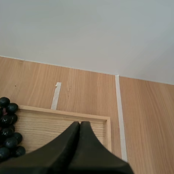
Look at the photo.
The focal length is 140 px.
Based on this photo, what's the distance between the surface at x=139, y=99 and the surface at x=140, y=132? 10.0 cm.
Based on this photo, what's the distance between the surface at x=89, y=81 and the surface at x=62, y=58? 9.7 cm.
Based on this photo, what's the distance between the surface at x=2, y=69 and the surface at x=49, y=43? 14.1 cm.
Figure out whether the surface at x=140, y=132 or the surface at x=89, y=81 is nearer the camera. The surface at x=140, y=132.
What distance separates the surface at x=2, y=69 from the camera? 38.2 cm.
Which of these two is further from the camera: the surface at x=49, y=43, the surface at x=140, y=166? The surface at x=49, y=43.
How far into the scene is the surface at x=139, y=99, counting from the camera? 39.6 cm.
